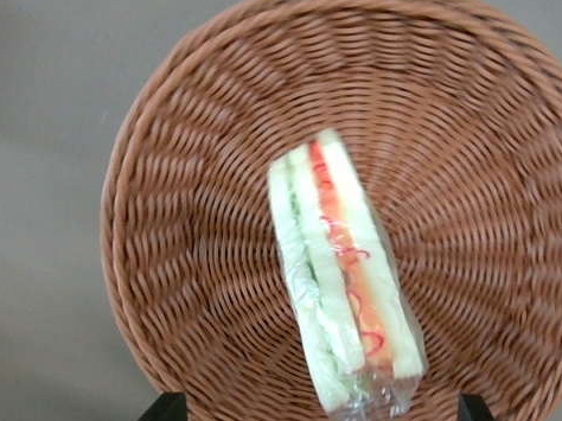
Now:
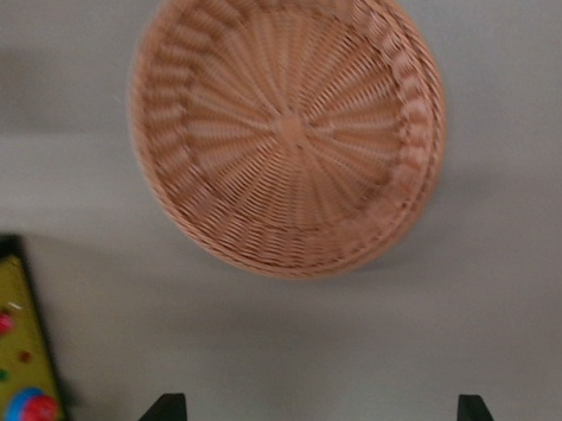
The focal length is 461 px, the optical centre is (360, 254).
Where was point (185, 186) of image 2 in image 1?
[161, 281]
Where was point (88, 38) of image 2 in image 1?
[94, 19]
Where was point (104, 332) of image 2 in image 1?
out of view
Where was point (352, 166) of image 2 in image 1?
[427, 326]
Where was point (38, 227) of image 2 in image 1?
out of view
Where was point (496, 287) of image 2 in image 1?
out of view
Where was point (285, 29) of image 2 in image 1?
[398, 104]
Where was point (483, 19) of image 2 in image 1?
out of view
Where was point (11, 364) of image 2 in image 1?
out of view
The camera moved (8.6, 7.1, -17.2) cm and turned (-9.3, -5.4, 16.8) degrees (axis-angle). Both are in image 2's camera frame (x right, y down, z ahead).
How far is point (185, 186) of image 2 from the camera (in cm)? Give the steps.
Same point in image 1: (161, 281)
Lens distortion: small
With the camera's turn undone = (161, 281) rotated by (9.3, 5.4, -16.8) degrees = (216, 255)
Shift in y = 255 - 186 = 69 px
Pixels from centre = 255 - 254 = 1 px
Depth = (focal length · move down - pixels from centre · move ahead) / shift = (461 · 7.1 - 1 · (-17.2)) / 69 = (3273.1 - (-17.2)) / 69 = 3290.3 / 69 = 47.7 cm
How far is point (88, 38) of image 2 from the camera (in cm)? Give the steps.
Same point in image 1: (94, 19)
Lens distortion: small
With the camera's turn undone = (94, 19) rotated by (9.3, 5.4, -16.8) degrees = (62, 21)
Shift in x = 62 - 88 = -26 px
Pixels from centre = 62 - 360 = -298 px
Depth = (focal length · move right - pixels from centre · move ahead) / shift = (461 · 8.6 - (-298) · (-17.2)) / (-26) = (3964.6 - 5125.6) / (-26) = -1161 / (-26) = 44.7 cm
